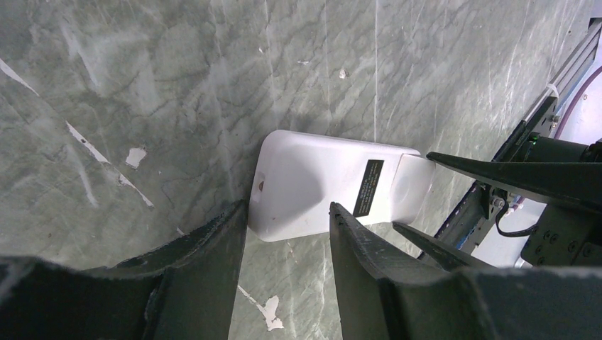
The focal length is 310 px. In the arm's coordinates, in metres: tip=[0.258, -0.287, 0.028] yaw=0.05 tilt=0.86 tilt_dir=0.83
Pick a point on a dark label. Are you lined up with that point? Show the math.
Dark label: pixel (375, 164)
Where the gripper would land if lowered straight down: (287, 207)
Offset right in the picture ≈ 0.062 m
Offset up in the picture ≈ 0.011 m
Picture right, in the arm's axes = (cos(yaw), sin(yaw)) = (cos(0.05), sin(0.05)) = (0.999, 0.050)
Picture up, in the arm's axes = (-sin(yaw), cos(yaw)) = (-0.050, 0.999)
Move = offset right * picture right + offset up * picture up = 0.062 * (0.999, 0.050) + 0.011 * (-0.050, 0.999) = (0.061, 0.014) m
New position = tip + move = (0.258, -0.287) + (0.061, 0.014) = (0.319, -0.273) m
Distance to move = sqrt(0.061^2 + 0.014^2) = 0.063 m
Lined up (within 0.02 m)? 0.063 >= 0.02, so no
